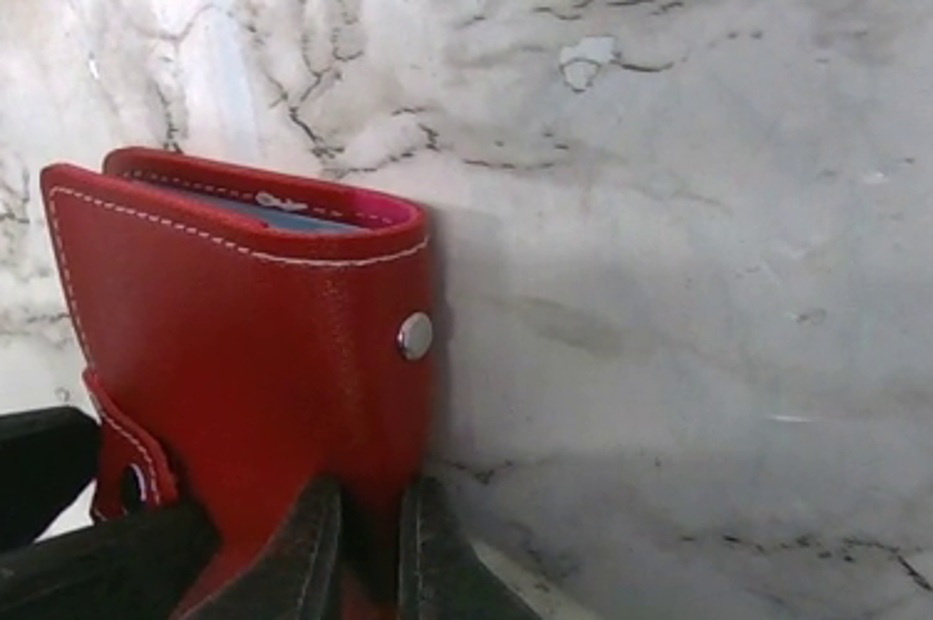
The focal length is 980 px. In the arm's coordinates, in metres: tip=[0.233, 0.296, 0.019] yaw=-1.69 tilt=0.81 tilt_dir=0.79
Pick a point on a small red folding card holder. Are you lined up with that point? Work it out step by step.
Small red folding card holder: pixel (249, 303)
Where the gripper would land, going straight down: (419, 479)
Offset right in the picture: about -0.013 m
Offset up in the picture: about 0.033 m
Picture right, in the arm's axes = (cos(yaw), sin(yaw)) = (cos(-1.69), sin(-1.69)) = (-0.119, -0.993)
Picture up, in the arm's axes = (-sin(yaw), cos(yaw)) = (0.993, -0.119)
Move = offset right * picture right + offset up * picture up = -0.013 * (-0.119, -0.993) + 0.033 * (0.993, -0.119) = (0.034, 0.009) m
New position = tip + move = (0.233, 0.296) + (0.034, 0.009) = (0.267, 0.305) m
Length of the move = sqrt(0.034^2 + 0.009^2) = 0.035 m
Lined up (within 0.02 m)? 0.035 >= 0.02, so no
